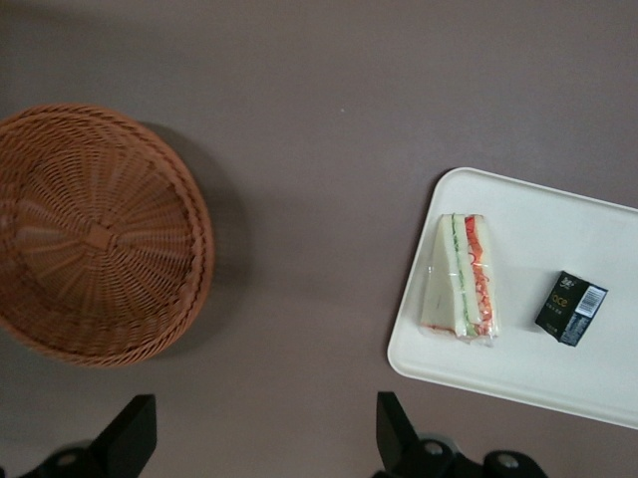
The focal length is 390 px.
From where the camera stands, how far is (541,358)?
1.592 ft

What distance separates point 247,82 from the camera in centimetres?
43.5

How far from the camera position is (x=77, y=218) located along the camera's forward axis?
0.454 meters

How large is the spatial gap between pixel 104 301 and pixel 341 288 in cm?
29.4

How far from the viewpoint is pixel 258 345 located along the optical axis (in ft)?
1.624

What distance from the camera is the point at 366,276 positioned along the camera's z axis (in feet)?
1.555

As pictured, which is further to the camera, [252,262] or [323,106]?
[252,262]

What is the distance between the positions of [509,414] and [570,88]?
405 mm

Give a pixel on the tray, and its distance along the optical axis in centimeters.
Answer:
(558, 369), 48.7 centimeters

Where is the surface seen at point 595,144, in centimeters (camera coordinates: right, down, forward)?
(31.0, -11.2, 43.5)

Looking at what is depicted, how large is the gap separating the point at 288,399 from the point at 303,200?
0.263 m

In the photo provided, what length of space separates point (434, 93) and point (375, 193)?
129 mm

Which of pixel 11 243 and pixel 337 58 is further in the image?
pixel 11 243

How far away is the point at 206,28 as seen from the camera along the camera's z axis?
0.425m

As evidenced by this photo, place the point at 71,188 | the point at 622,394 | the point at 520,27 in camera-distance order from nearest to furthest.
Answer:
1. the point at 520,27
2. the point at 71,188
3. the point at 622,394

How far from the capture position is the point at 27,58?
1.435ft

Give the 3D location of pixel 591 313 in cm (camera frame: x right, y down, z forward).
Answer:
(29.3, 7.5, 41.6)

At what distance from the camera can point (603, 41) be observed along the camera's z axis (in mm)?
415
